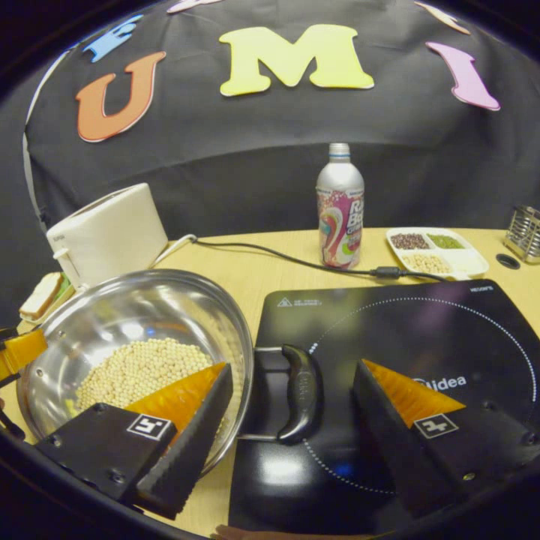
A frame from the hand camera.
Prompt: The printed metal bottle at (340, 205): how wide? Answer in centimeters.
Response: about 6.2 centimeters

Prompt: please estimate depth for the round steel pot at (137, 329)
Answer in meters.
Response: about 0.232 meters

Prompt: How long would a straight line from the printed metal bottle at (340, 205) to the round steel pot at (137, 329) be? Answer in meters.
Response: about 0.301 meters

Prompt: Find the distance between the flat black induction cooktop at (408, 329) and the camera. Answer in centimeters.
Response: about 18.1 centimeters

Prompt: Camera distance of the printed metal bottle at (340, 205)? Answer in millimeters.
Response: about 292 millimeters

